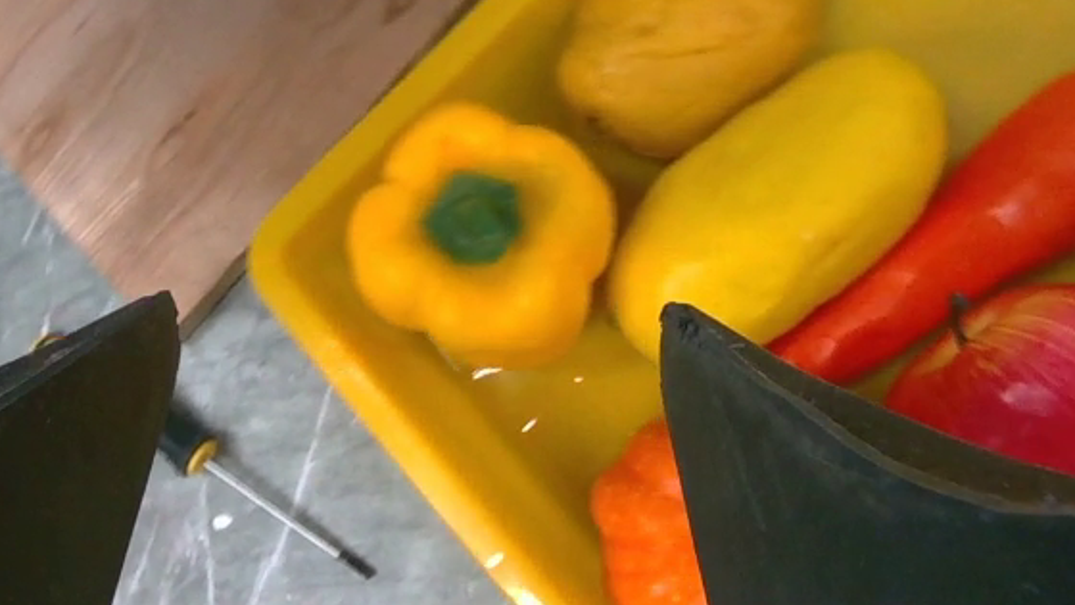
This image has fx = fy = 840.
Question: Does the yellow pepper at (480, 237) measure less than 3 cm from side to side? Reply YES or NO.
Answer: NO

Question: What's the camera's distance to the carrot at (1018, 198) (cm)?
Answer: 23.1 cm.

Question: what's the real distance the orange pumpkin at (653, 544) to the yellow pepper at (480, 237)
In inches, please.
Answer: Estimated: 3.7 in.

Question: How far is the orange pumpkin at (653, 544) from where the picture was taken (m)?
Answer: Around 0.224 m.

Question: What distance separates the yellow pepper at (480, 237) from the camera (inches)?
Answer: The camera is 8.9 in from the yellow pepper at (480, 237).

